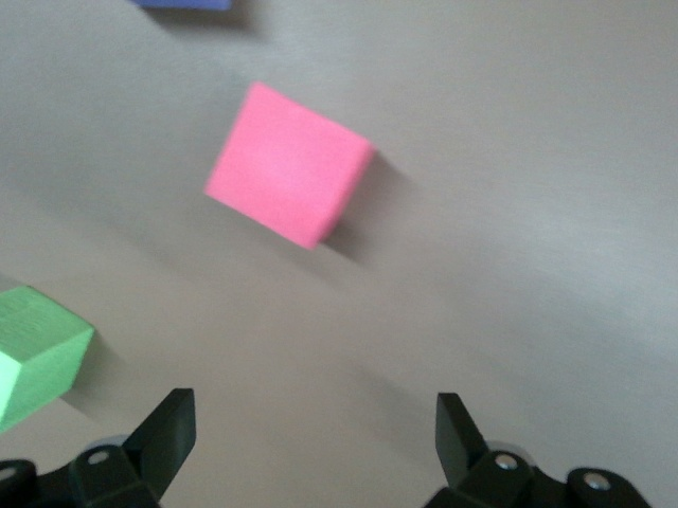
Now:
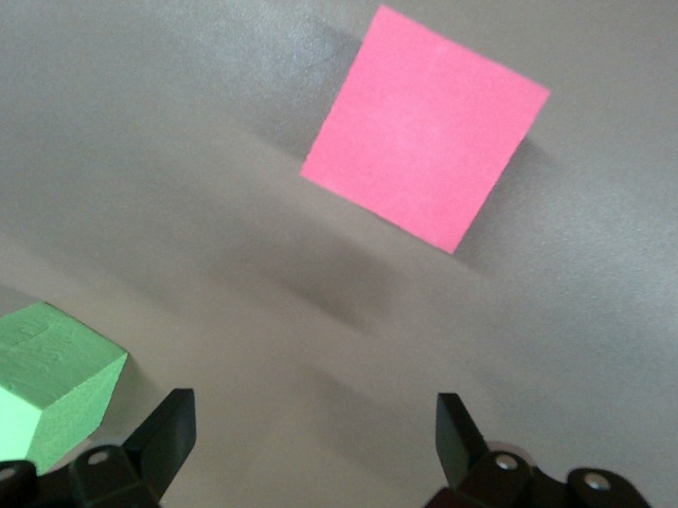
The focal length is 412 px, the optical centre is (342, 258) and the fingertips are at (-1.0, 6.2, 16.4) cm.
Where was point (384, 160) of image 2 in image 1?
[261, 184]
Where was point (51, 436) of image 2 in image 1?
[28, 387]
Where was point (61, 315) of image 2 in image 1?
[41, 296]
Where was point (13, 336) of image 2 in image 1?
[1, 310]
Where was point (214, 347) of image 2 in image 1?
[163, 324]
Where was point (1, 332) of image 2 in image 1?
out of view
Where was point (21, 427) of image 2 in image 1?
[5, 376]
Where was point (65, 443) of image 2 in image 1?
[41, 397]
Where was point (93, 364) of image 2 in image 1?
[64, 334]
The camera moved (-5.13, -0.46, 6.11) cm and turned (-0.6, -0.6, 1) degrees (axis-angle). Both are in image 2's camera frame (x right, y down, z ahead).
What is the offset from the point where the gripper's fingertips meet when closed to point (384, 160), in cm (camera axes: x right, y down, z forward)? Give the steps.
Match in image 1: (261, 184)
Lens distortion: small
Corrected for the turn = (261, 184) rotated by (0.6, 0.6, -1) degrees = (264, 181)
Disparity in x = 264 - 384 = -120 px
Pixels from centre = 264 - 342 = -78 px
Depth = (focal length * move right - pixels from centre * move ahead) / disparity = (412 * (-5.13) - (-78) * 6.11) / (-120) = (-2113.56 - (-476.58)) / (-120) = -1636.98 / (-120) = 13.6 cm
Right of the camera = (x - centre x) * depth / focal length = (384 - 342) * 13.6 / 412 = 1.4 cm
Down from the camera = (y - centre y) * depth / focal length = (160 - 258) * 13.6 / 412 = -3.2 cm
Offset = (right, down, depth) - fingertips = (1.4, -3.2, 13.6) - (-1.0, 6.2, 16.4) = (2.4, -9.4, -2.8) cm
If I closed now, would that point be between the fingertips? no
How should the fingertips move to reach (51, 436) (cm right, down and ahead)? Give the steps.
Match in image 1: (28, 387)
Lens distortion: small
Corrected for the turn = (28, 387) rotated by (0.6, 0.6, -1) degrees = (38, 387)
Disparity in y = 387 - 436 = -49 px
Pixels from centre = 387 - 258 = 129 px
Depth = (focal length * move down - pixels from centre * move ahead) / disparity = (412 * (-0.46) - 129 * 6.11) / (-49) = (-189.52 - 788.19) / (-49) = -977.71 / (-49) = 20.0 cm
Right of the camera ≈ -14.3 cm
Down from the camera ≈ 8.8 cm
Offset = (right, down, depth) - fingertips = (-14.3, 8.8, 20.0) - (-1.0, 6.2, 16.4) = (-13.3, 2.6, 3.6) cm
If I closed now, would that point be between the fingertips? no
